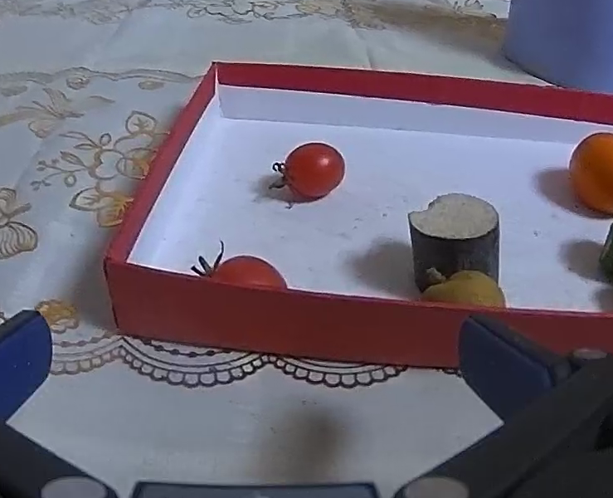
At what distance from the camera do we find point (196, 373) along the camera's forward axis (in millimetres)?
202

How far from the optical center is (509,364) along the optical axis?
110mm

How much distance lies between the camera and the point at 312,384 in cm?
20.2

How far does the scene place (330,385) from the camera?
20.2 cm

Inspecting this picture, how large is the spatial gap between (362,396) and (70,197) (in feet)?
0.549

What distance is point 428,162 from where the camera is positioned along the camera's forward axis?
31.9 centimetres

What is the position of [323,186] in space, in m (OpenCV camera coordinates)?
(0.007, -0.028, 0.278)

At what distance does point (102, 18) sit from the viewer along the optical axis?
1.639 feet

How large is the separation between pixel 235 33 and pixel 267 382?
357 mm

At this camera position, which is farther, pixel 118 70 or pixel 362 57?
pixel 362 57

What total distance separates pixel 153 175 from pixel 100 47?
25.7 centimetres

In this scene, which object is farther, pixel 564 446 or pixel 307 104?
pixel 307 104

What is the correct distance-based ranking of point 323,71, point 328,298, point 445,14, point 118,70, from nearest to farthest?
point 328,298 < point 323,71 < point 118,70 < point 445,14

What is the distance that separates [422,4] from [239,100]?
349 mm

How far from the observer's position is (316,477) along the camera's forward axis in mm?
172

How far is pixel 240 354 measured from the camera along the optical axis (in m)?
0.210

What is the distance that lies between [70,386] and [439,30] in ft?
1.501

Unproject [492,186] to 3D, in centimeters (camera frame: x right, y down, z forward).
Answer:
(9.5, -3.0, 30.4)

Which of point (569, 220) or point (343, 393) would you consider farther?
point (569, 220)

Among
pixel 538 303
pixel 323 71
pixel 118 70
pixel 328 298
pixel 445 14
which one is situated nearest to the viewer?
pixel 328 298

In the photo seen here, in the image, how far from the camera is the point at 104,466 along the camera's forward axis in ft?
0.550

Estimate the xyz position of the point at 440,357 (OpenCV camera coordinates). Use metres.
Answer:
(0.045, 0.037, 0.201)

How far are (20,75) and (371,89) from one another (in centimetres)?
25.0
